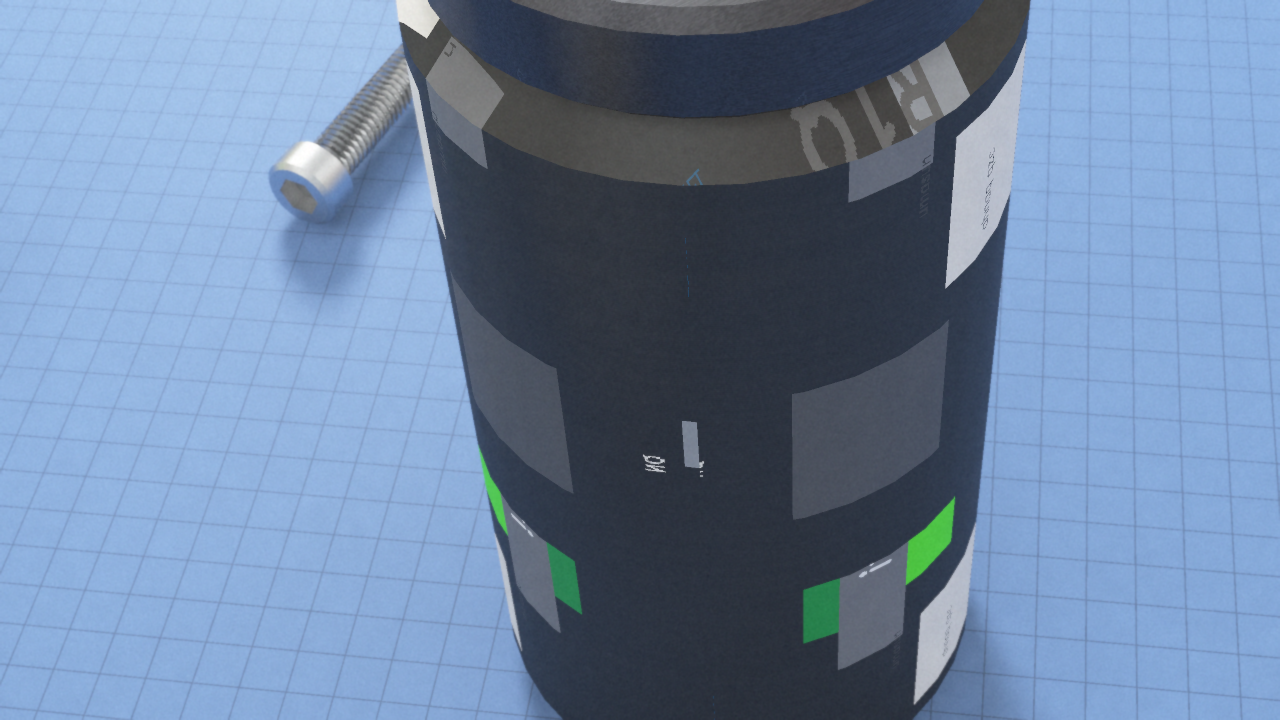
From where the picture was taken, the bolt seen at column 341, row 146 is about 40.5 cm away.
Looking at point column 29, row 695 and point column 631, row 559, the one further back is point column 29, row 695.
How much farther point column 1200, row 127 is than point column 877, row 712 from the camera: 10.3 cm.
